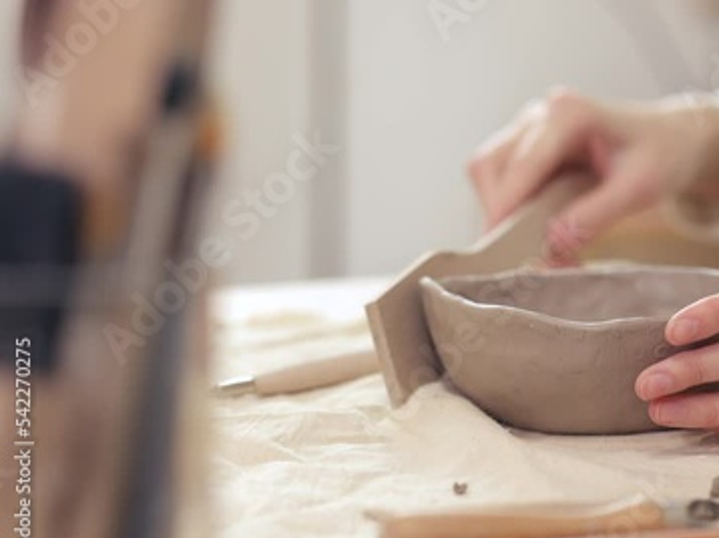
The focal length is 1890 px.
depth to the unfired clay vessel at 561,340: 86.3 cm
